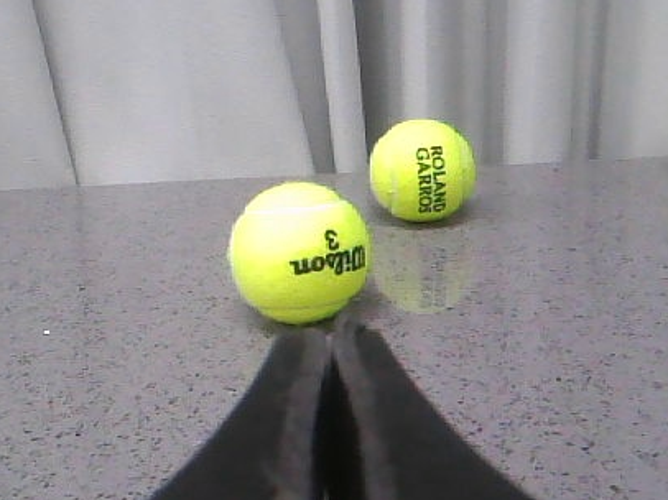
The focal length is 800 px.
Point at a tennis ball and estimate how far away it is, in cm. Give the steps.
Position in the image: (298, 250)
Edges: (227, 253), (369, 253)
Size in pixels = 369 - 227 = 142 px
Actual size ≈ 6.8 cm
Distance = focal length · actual size / size in pixels = 800 · 6.8 / 142 = 38.3 cm
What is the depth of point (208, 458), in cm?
8.2
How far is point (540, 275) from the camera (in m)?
0.442
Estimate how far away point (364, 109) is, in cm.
66.9
